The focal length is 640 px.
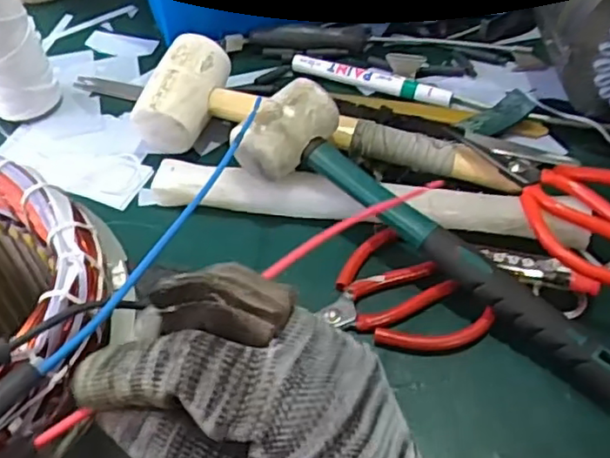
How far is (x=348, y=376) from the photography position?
0.183 meters

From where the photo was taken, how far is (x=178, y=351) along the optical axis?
17.9 cm

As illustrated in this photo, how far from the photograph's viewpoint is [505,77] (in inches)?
21.52

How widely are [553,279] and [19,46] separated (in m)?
0.424

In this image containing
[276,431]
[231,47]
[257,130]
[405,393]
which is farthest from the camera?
[231,47]

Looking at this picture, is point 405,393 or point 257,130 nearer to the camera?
point 405,393

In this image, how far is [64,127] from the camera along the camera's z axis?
53.4cm

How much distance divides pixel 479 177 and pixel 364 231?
0.089m

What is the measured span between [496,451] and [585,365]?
0.070m

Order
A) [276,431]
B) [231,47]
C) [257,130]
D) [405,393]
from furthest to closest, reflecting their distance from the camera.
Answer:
1. [231,47]
2. [257,130]
3. [405,393]
4. [276,431]

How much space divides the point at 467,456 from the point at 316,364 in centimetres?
21.3

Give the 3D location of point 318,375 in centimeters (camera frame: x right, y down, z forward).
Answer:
(0.4, 4.1, 18.0)

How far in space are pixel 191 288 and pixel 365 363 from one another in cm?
5.6

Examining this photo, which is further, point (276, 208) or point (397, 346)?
point (276, 208)

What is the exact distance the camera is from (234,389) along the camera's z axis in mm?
174

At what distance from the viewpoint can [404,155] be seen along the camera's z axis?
18.45 inches

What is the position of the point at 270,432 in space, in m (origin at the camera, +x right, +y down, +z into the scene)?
(-0.009, 0.055, 0.173)

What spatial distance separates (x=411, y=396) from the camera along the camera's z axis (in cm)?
38.0

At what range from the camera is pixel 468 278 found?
15.22 inches

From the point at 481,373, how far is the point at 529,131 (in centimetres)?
21.2

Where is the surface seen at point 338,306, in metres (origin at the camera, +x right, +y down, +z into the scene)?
(0.021, 0.049, 0.409)

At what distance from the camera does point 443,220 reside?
429 millimetres
